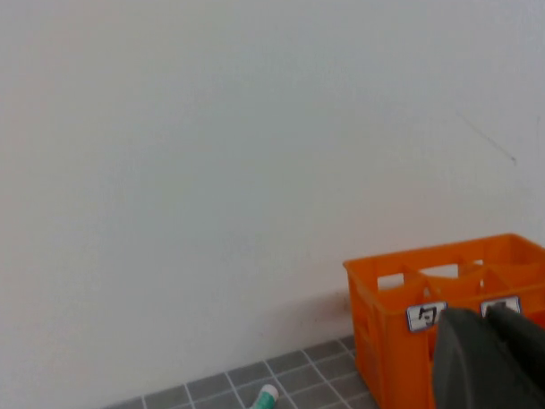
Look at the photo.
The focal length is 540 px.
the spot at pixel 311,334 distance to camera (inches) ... 27.7
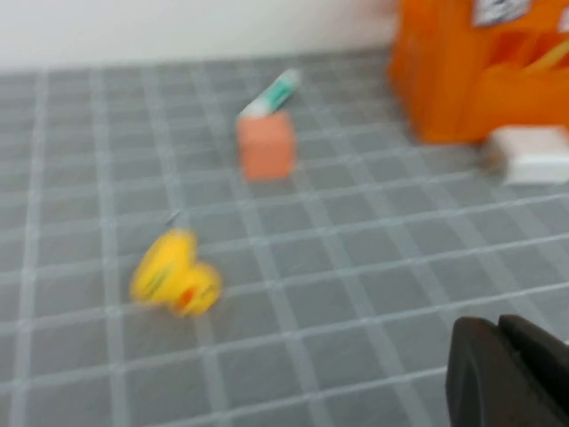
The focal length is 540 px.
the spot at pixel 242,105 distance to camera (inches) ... 20.4
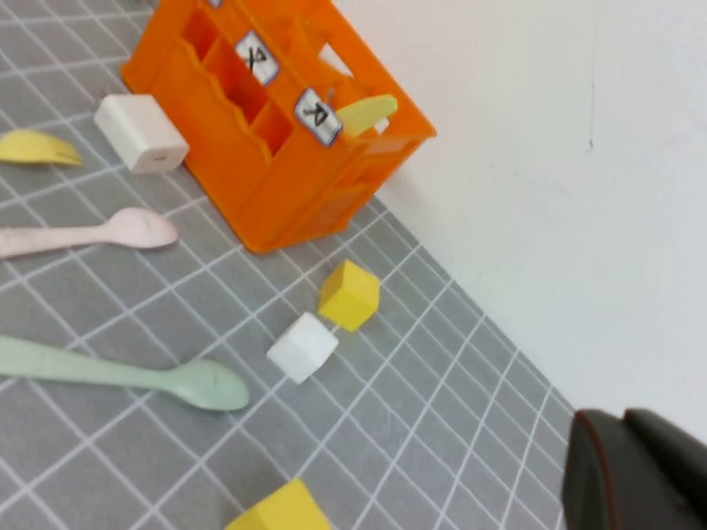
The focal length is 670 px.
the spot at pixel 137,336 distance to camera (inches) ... 16.0
